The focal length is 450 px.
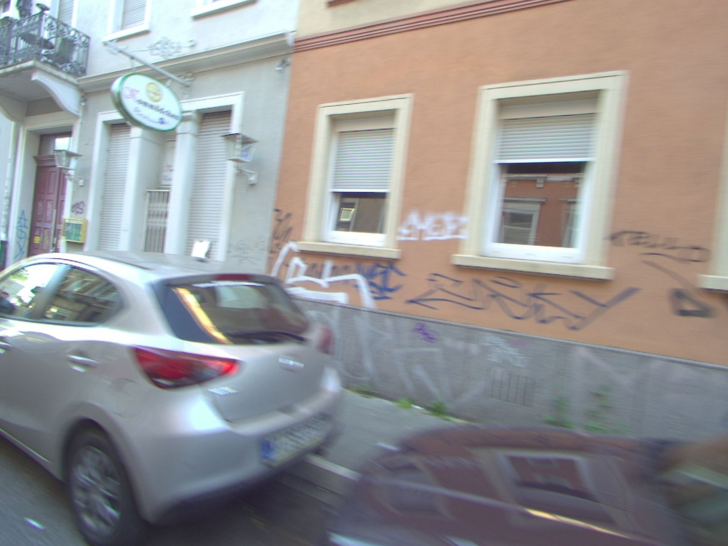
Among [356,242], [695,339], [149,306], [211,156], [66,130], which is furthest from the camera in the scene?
[66,130]

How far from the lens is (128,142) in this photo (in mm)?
8643

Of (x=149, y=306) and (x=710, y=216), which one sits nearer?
(x=149, y=306)

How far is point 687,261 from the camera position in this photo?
421cm

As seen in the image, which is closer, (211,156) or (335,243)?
(335,243)

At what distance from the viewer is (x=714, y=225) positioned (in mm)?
4145

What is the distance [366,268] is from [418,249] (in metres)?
0.74

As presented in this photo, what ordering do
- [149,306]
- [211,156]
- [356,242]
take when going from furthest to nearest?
1. [211,156]
2. [356,242]
3. [149,306]

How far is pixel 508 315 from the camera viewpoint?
4890 mm

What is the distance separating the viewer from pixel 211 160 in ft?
24.6

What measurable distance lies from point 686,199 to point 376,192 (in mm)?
3284

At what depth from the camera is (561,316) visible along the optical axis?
465 cm

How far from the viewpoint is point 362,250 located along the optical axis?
572 centimetres

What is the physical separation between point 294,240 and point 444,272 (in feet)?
7.37

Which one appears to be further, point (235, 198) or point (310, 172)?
point (235, 198)

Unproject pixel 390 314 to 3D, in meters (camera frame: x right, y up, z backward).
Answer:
(0.31, -0.48, -5.38)

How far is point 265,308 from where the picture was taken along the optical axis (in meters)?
2.97

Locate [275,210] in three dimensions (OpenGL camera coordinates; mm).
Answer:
(-1292, 874, -6525)

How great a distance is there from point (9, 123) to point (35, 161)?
4.02ft

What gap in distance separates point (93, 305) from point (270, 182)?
3986 millimetres

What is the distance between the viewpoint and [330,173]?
6.38 m

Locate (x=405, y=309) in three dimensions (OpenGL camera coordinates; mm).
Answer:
(494, -422, -5431)

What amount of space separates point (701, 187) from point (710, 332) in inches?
49.6
